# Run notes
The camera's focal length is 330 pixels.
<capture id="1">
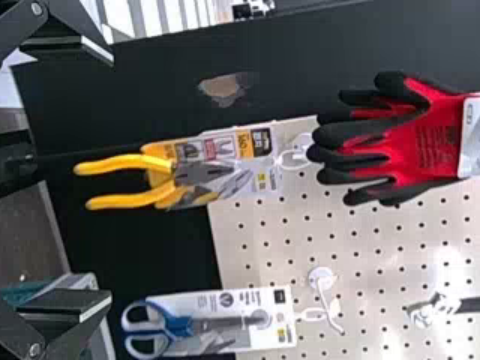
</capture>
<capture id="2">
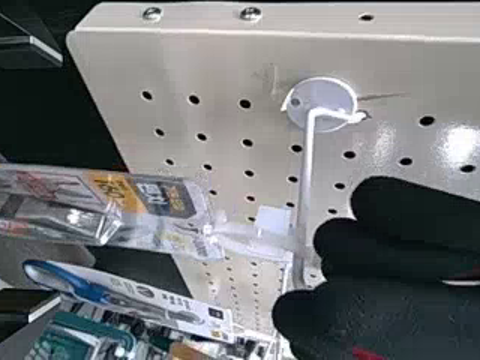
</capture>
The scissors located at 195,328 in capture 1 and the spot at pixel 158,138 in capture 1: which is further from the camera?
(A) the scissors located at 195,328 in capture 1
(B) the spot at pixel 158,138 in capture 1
B
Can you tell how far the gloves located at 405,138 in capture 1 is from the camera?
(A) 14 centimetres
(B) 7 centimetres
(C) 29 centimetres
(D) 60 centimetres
C
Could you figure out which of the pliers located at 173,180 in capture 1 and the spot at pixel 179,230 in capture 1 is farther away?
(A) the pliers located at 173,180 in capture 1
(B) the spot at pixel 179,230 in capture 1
B
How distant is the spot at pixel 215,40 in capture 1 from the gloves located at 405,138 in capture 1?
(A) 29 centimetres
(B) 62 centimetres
A
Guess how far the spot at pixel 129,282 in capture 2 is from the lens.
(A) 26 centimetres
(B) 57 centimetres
A
